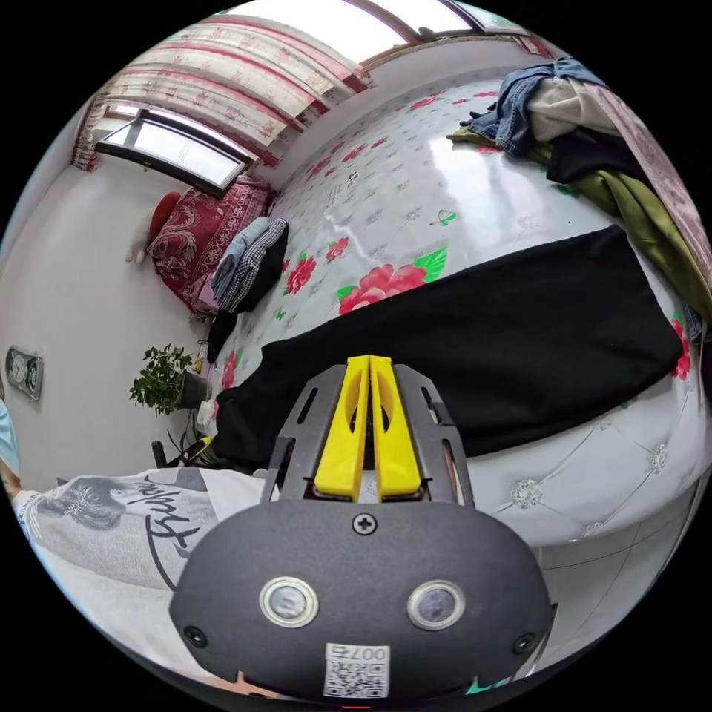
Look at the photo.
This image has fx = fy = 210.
farther one between the surface at (284, 185) and the surface at (205, 290): The surface at (284, 185).
farther one between the surface at (356, 193) and the surface at (505, 312): The surface at (356, 193).
farther one between the surface at (277, 207) and the surface at (337, 176): The surface at (277, 207).
depth reading for the surface at (389, 268): 0.365 meters.
range the surface at (284, 185) to the surface at (277, 207): 0.345 meters.
